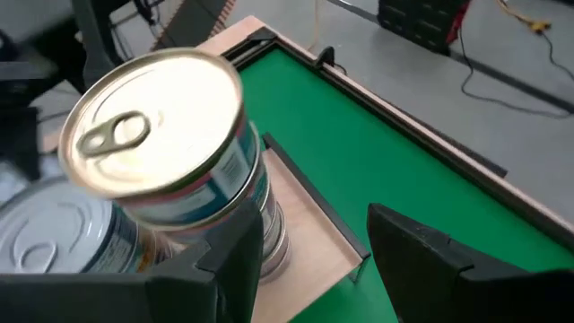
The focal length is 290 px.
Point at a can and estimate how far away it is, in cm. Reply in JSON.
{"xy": [158, 144], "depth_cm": 12.9}
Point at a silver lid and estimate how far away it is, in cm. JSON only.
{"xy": [55, 219], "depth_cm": 18.1}
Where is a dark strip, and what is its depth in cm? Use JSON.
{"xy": [270, 142], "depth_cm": 39.3}
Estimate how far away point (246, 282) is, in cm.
7.8
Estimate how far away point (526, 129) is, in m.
1.58
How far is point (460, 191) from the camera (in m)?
0.51
